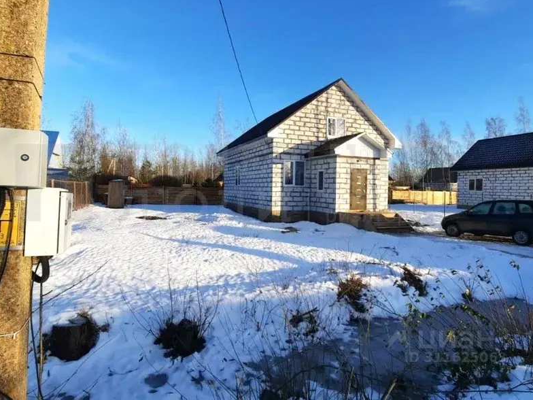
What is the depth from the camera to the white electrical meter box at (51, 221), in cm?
172.3
